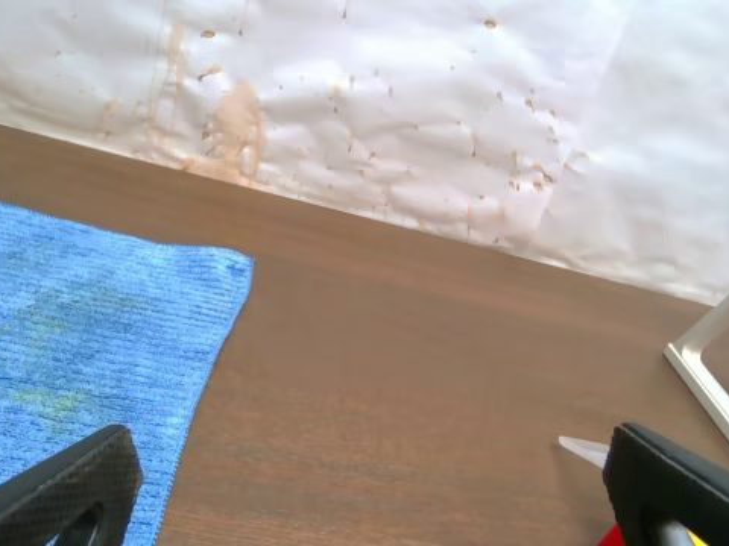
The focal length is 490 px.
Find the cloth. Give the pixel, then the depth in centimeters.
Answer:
(22, 349), 30.4 centimeters

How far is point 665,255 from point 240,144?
1.908 ft

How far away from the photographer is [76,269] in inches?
15.10

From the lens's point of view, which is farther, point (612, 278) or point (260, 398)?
point (612, 278)

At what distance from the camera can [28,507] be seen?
7.1cm

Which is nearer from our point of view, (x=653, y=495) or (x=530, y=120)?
(x=653, y=495)

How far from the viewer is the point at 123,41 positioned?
54.4 centimetres

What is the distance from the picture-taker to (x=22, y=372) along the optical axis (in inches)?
11.43

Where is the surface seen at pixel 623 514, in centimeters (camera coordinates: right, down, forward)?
(4.6, 4.3, 8.7)

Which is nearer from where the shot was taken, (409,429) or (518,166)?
(409,429)

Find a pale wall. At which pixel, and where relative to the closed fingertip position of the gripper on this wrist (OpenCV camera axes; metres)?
[462,105], offset (0.115, -0.232, 0.479)

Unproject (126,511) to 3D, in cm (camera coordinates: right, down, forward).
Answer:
(-4.8, 4.8, 9.7)

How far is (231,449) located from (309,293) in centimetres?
18.5

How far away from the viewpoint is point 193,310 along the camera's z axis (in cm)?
38.0

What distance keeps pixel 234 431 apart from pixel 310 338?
111 millimetres

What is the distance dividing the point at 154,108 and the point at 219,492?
47.4 cm

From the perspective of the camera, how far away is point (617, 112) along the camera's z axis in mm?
582

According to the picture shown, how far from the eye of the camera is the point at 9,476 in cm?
23.8

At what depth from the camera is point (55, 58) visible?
0.55 meters
